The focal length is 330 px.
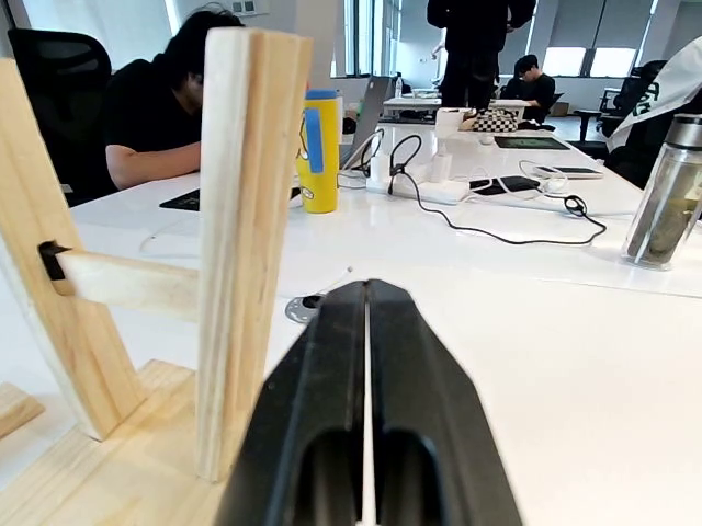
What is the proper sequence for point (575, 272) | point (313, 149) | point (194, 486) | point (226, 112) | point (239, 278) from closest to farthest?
1. point (226, 112)
2. point (239, 278)
3. point (194, 486)
4. point (575, 272)
5. point (313, 149)

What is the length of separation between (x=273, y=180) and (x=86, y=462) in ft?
0.638

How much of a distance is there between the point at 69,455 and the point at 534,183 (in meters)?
0.747

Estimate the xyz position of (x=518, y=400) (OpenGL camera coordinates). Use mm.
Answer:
(117, -88, -240)

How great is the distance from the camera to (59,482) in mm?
175

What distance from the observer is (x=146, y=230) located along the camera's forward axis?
19.84 inches

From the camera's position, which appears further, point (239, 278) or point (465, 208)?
point (465, 208)

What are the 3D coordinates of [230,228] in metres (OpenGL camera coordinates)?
(-0.044, 0.018, -0.118)

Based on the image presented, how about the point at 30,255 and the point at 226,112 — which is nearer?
the point at 226,112

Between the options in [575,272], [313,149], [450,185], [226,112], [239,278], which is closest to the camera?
[226,112]

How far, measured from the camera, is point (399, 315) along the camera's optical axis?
7.5 cm

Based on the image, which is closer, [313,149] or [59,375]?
[59,375]

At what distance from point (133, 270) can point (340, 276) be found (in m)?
0.253

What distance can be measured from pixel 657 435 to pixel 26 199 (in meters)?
0.368

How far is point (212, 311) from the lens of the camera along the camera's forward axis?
134 mm

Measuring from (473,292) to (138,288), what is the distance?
0.304m

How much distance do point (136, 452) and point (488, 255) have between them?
0.395m

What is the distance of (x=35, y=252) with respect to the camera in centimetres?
14.8

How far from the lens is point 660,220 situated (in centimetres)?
36.8

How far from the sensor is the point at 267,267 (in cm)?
13.6

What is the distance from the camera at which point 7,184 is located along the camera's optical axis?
0.132 meters

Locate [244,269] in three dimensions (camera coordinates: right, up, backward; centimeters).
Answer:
(-4.3, 0.4, -12.8)

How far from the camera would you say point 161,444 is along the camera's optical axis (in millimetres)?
193
